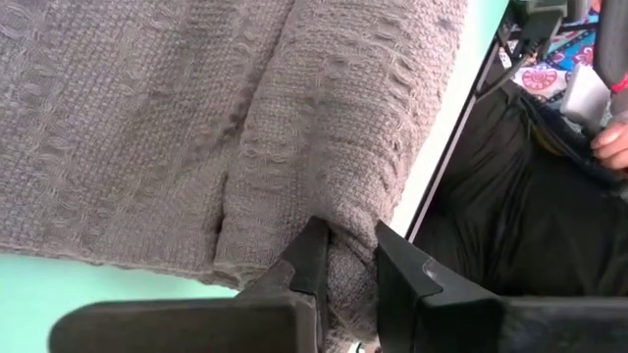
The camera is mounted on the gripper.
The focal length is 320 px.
What's the z-distance of the spot at pixel x=56, y=309 from the camera?
A. 6.5 cm
B. 27.4 cm
C. 13.4 cm
C
What's the z-distance of the spot at pixel x=278, y=93 from the camera?
A. 6.9 cm
B. 16.9 cm
C. 10.8 cm
D. 4.4 cm
C
What's the z-distance of the spot at pixel x=75, y=210 from the camera?
A. 21.3 cm
B. 11.1 cm
B
What's the z-distance of the spot at pixel x=165, y=70 from the camera?
A. 11.8 cm
B. 21.7 cm
A
What's the z-distance of the spot at pixel x=321, y=324 from the camera?
A. 3.8 cm
B. 6.9 cm
B
